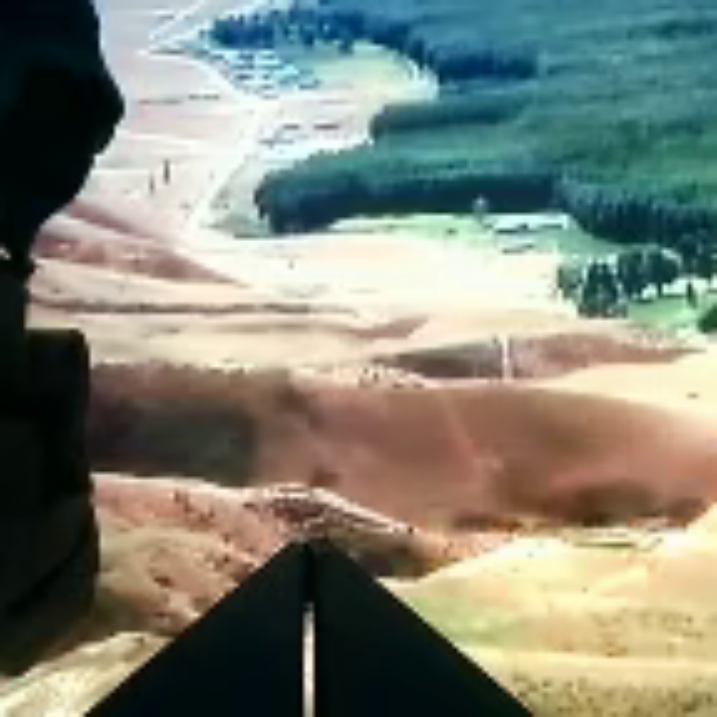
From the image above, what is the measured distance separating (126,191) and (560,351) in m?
0.18

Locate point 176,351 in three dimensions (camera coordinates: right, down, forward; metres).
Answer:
(-0.070, -0.003, 0.457)

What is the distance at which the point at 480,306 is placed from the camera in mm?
445

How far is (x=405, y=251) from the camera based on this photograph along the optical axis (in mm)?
453

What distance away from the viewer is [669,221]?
0.44 m

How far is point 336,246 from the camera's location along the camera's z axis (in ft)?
1.50

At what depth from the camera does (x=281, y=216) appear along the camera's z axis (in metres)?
0.46

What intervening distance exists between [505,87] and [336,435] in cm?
14.7

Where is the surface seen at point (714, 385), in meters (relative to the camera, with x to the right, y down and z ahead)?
(0.123, 0.010, 0.423)

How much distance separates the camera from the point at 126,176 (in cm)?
47.5

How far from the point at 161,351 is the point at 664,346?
185 mm

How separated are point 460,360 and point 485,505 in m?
0.06

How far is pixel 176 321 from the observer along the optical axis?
0.46 m

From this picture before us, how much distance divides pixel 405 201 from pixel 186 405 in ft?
0.37

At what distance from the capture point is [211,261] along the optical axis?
1.518ft

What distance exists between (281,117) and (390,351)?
0.10m

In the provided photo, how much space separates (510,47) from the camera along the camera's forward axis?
0.46 metres

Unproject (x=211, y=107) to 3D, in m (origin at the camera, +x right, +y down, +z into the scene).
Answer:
(-0.059, -0.101, 0.477)
